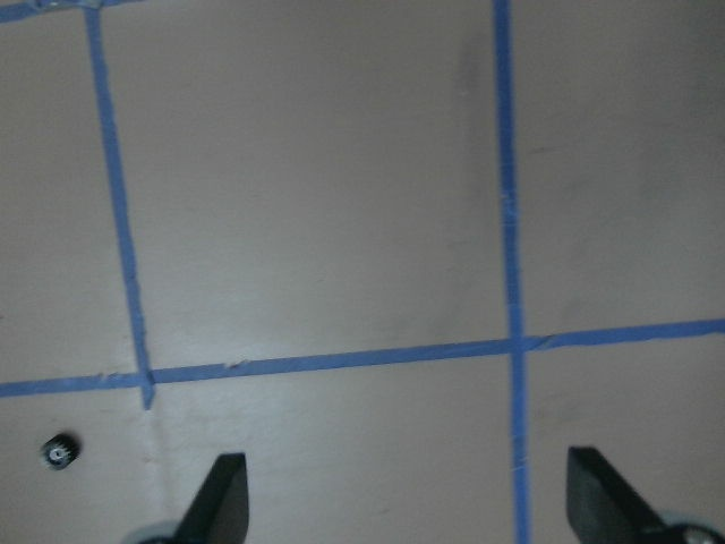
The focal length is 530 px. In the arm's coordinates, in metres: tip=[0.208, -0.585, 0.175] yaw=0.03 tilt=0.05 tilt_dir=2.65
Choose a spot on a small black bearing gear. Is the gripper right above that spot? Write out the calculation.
Small black bearing gear: at (59, 452)
Going straight down, the gripper lands at: (397, 336)
Offset right in the picture ≈ -0.233 m
Offset up in the picture ≈ -0.077 m
Picture right, in the arm's axes = (cos(yaw), sin(yaw)) = (cos(0.03), sin(0.03)) = (1.000, 0.030)
Picture up, in the arm's axes = (-sin(yaw), cos(yaw)) = (-0.030, 1.000)
Move = offset right * picture right + offset up * picture up = -0.233 * (1.000, 0.030) + (-0.077) * (-0.030, 1.000) = (-0.231, -0.084) m
Goal = tip + move = (0.208, -0.585) + (-0.231, -0.084) = (-0.023, -0.669) m
Length of the move = sqrt((-0.231)^2 + (-0.084)^2) = 0.246 m
Lined up (within 0.02 m)? 0.246 >= 0.02, so no
